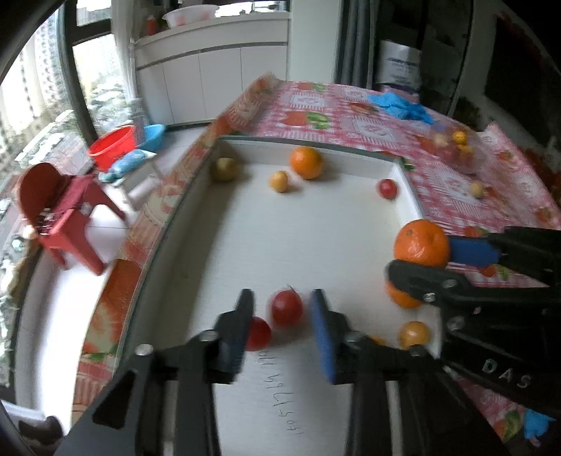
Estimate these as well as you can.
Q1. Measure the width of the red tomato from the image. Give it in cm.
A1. Approximately 2.0 cm.

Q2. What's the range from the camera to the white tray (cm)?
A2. Approximately 18.7 cm.

